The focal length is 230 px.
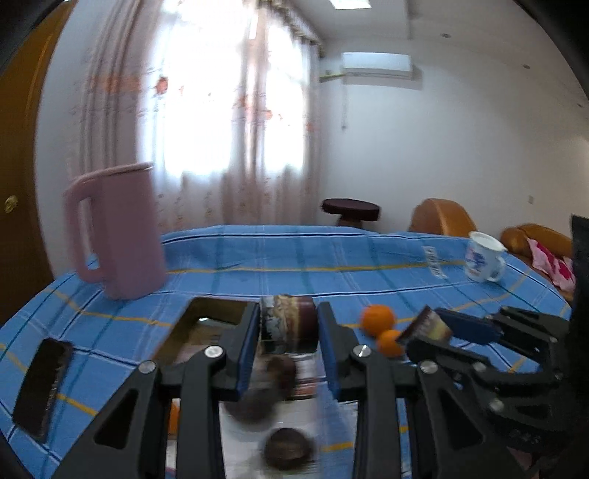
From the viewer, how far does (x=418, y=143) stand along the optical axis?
196.8cm

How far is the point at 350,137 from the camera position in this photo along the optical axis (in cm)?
228.9

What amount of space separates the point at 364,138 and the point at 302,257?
2.371 meters

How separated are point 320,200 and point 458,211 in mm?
1669

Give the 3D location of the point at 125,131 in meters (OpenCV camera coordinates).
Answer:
(-0.673, -0.499, 0.651)

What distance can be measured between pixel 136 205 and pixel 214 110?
1.087 metres

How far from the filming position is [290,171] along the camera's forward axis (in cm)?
205.7

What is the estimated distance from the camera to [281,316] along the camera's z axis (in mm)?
110

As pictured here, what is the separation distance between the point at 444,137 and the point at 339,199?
1.467 m

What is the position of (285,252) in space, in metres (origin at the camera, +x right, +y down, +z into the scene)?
(-0.005, 0.002, 0.435)

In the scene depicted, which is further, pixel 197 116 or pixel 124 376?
pixel 197 116

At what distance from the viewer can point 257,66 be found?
1.195 metres

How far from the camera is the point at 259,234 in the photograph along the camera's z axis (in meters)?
0.453

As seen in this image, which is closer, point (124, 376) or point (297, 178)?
point (124, 376)

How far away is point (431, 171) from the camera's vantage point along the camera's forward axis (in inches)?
79.12

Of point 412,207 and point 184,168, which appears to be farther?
point 412,207

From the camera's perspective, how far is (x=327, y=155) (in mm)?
2456
